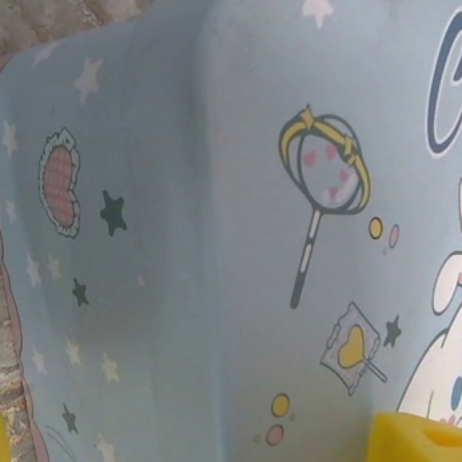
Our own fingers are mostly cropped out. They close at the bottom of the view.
move needed by the fingertips to reach the light blue cartoon-printed tin box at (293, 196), gripper frame
Answer:
right: 1.3 centimetres, up: 4.8 centimetres and back: 0.5 centimetres
